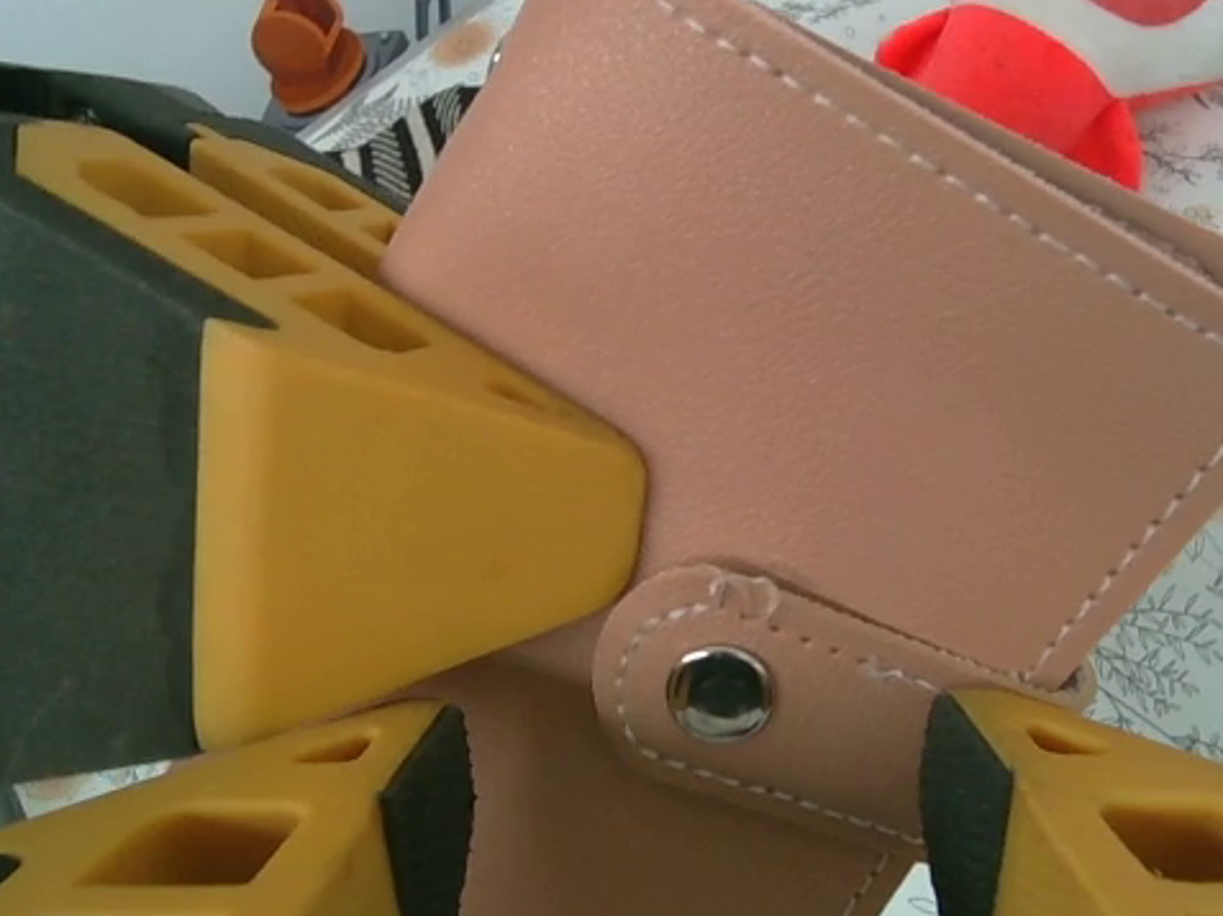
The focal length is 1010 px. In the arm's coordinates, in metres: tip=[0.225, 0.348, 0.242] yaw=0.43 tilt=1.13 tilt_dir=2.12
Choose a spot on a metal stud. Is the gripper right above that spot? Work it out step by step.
Metal stud: pixel (719, 691)
Spot straight below the gripper: (698, 746)
Gap right in the picture ≈ 0.003 m
Gap up in the picture ≈ 0.003 m
Picture right, in the arm's axes = (cos(yaw), sin(yaw)) = (cos(0.43), sin(0.43)) = (0.909, 0.417)
Picture up, in the arm's axes = (-sin(yaw), cos(yaw)) = (-0.417, 0.909)
Move = gap right × picture right + gap up × picture up = 0.003 × (0.909, 0.417) + 0.003 × (-0.417, 0.909) = (0.001, 0.004) m
Target = tip + move = (0.225, 0.348) + (0.001, 0.004) = (0.226, 0.352) m
Distance to move = √(0.001² + 0.004²) = 0.004 m
Lined up (within 0.02 m)? 0.004 < 0.02, so yes
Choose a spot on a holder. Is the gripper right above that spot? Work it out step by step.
Holder: pixel (842, 304)
Spot straight below the gripper: (698, 746)
Gap right in the picture ≈ 0.019 m
Gap up in the picture ≈ 0.027 m
Picture right, in the arm's axes = (cos(yaw), sin(yaw)) = (cos(0.43), sin(0.43)) = (0.909, 0.417)
Picture up, in the arm's axes = (-sin(yaw), cos(yaw)) = (-0.417, 0.909)
Move = gap right × picture right + gap up × picture up = 0.019 × (0.909, 0.417) + 0.027 × (-0.417, 0.909) = (0.006, 0.032) m
Target = tip + move = (0.225, 0.348) + (0.006, 0.032) = (0.231, 0.380) m
Distance to move = √(0.006² + 0.032²) = 0.033 m
Lined up (within 0.02 m)? 0.033 ≥ 0.02, so no
